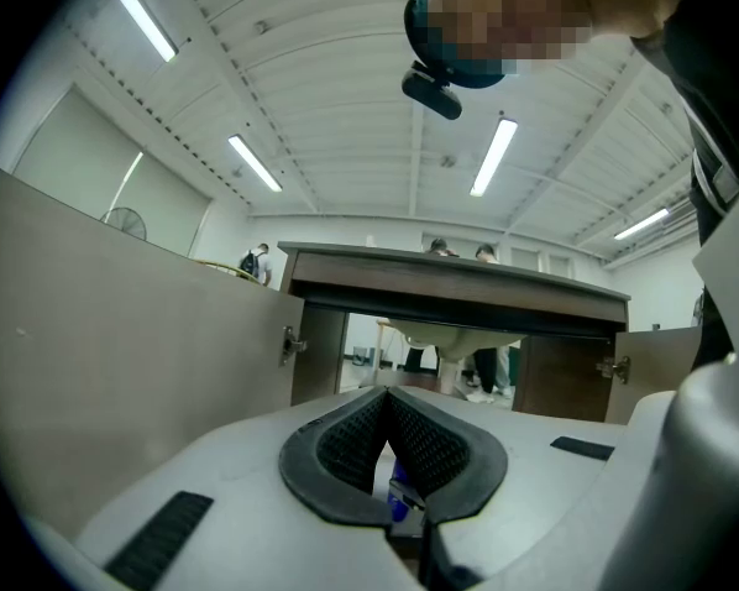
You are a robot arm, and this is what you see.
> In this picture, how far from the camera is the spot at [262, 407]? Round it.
~21 centimetres
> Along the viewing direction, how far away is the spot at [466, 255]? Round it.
~313 centimetres
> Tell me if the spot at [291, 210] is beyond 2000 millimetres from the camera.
yes
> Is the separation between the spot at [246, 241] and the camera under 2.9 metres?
no
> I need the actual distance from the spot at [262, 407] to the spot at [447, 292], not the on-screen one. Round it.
~31 centimetres
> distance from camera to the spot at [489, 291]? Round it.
~25 centimetres
